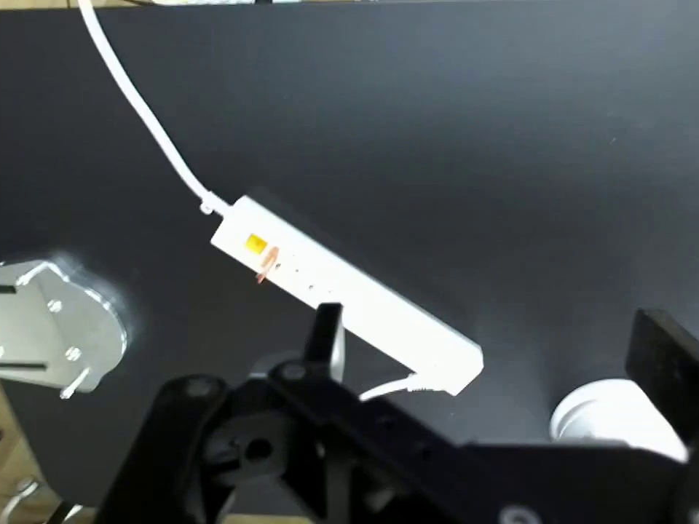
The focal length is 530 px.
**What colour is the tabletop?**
Black or very dark grey

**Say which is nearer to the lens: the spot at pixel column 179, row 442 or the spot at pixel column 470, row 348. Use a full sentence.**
The nearer to the camera, of the spot at pixel column 179, row 442 and the spot at pixel column 470, row 348, is the spot at pixel column 179, row 442.

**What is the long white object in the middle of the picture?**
A power strip

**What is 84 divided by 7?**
12

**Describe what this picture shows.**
A white power strip with a cable lies on a dark table, with black gripper parts in the foreground, a metal plate at the left and a round white object at the right.

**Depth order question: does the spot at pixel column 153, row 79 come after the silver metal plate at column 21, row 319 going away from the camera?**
Nope.

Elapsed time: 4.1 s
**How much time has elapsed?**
4.1 seconds

